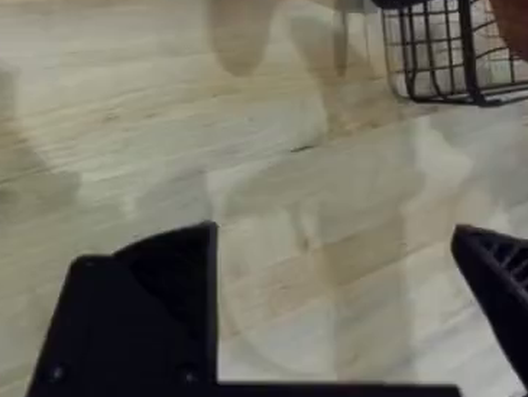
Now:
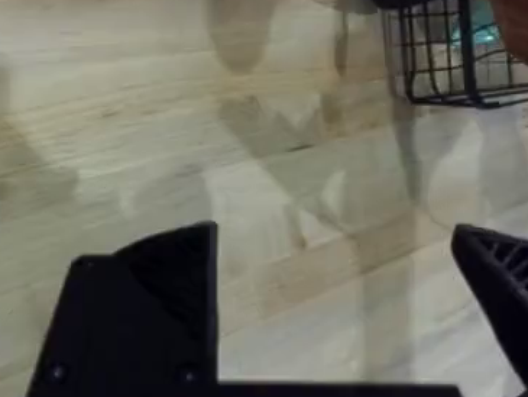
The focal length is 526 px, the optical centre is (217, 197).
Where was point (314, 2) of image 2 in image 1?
[313, 2]
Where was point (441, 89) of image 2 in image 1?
[443, 87]
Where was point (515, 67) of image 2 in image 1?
[517, 64]
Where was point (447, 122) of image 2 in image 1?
[449, 121]
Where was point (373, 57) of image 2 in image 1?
[374, 57]
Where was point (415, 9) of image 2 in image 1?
[415, 8]
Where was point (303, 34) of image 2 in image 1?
[303, 35]
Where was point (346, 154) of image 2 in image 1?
[348, 154]
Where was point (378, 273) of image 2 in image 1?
[381, 272]
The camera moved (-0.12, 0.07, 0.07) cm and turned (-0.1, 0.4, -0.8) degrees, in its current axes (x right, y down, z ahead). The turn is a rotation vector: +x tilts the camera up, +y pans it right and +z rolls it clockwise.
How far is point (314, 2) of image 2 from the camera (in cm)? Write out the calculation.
In image 1: (313, 2)
Lens distortion: small
With the camera's turn undone = (313, 2) rotated by (0.1, -0.4, 0.8) degrees = (312, 3)
Parallax in x = 312 − 314 = -2 px, too small to triangulate
Depth ≈ 47.2 cm
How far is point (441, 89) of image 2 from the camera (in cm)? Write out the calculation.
In image 1: (443, 87)
Lens distortion: small
With the camera's turn undone = (443, 87) rotated by (0.1, -0.4, 0.8) degrees = (440, 90)
Parallax in x = 440 − 441 = -1 px, too small to triangulate
Depth ≈ 56.9 cm
